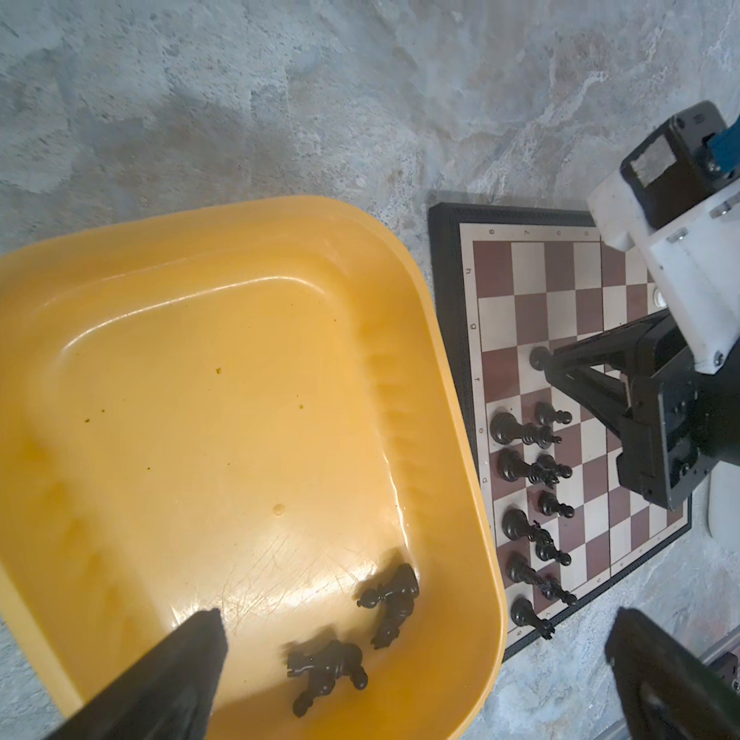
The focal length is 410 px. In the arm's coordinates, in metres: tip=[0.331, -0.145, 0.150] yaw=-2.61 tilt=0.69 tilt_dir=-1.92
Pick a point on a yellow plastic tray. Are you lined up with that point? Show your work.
Yellow plastic tray: at (185, 420)
Where the gripper would land if lowered vertically: (266, 489)
Gap right in the picture ≈ -0.035 m
Gap up in the picture ≈ 0.035 m
Picture right, in the arm's axes = (cos(yaw), sin(yaw)) = (cos(-2.61), sin(-2.61)) = (-0.862, -0.507)
Picture up, in the arm's axes = (-sin(yaw), cos(yaw)) = (0.507, -0.862)
Move = gap right · picture right + gap up · picture up = -0.035 · (-0.862, -0.507) + 0.035 · (0.507, -0.862) = (0.048, -0.012) m
Goal = tip + move = (0.331, -0.145) + (0.048, -0.012) = (0.379, -0.157) m
Distance to move = √(0.048² + (-0.012)²) = 0.049 m
Lined up (within 0.02 m)? 0.049 ≥ 0.02, so no
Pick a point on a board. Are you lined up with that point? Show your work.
Board: at (530, 279)
Where the gripper would land if lowered vertically: (266, 489)
Gap right in the picture ≈ 0.169 m
Gap up in the picture ≈ 0.114 m
Picture right, in the arm's axes = (cos(yaw), sin(yaw)) = (cos(-2.61), sin(-2.61)) = (-0.862, -0.507)
Picture up, in the arm's axes = (-sin(yaw), cos(yaw)) = (0.507, -0.862)
Move = gap right · picture right + gap up · picture up = 0.169 · (-0.862, -0.507) + 0.114 · (0.507, -0.862) = (-0.088, -0.184) m
Goal = tip + move = (0.331, -0.145) + (-0.088, -0.184) = (0.243, -0.329) m
Distance to move = √((-0.088)² + (-0.184)²) = 0.204 m
Lined up (within 0.02 m)? 0.204 ≥ 0.02, so no
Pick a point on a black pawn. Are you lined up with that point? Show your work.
Black pawn: at (522, 610)
Where the gripper would land if lowered vertically: (266, 489)
Gap right in the picture ≈ 0.170 m
Gap up in the picture ≈ -0.102 m
Picture right, in the arm's axes = (cos(yaw), sin(yaw)) = (cos(-2.61), sin(-2.61)) = (-0.862, -0.507)
Picture up, in the arm's axes = (-sin(yaw), cos(yaw)) = (0.507, -0.862)
Move = gap right · picture right + gap up · picture up = 0.170 · (-0.862, -0.507) + (-0.102) · (0.507, -0.862) = (-0.198, 0.002) m
Goal = tip + move = (0.331, -0.145) + (-0.198, 0.002) = (0.133, -0.143) m
Distance to move = √((-0.198)² + 0.002²) = 0.198 m
Lined up (within 0.02 m)? 0.198 ≥ 0.02, so no
